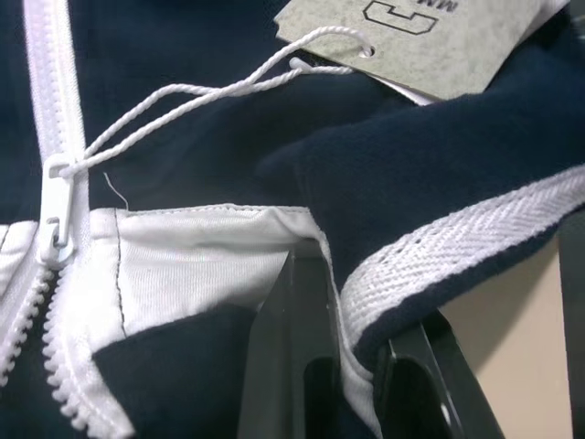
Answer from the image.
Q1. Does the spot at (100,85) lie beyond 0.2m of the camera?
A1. nope

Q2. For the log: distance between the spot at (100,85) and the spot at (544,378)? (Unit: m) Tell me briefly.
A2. Estimated: 0.16m.

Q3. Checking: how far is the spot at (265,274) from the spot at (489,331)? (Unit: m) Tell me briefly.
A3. Roughly 0.07m in a straight line.

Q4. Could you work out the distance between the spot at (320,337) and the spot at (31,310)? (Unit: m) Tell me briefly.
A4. Roughly 0.07m in a straight line.

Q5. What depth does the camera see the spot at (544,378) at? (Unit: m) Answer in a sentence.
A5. It's about 0.10m away.

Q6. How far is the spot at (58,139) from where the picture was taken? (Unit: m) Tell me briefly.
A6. 0.10m, roughly.

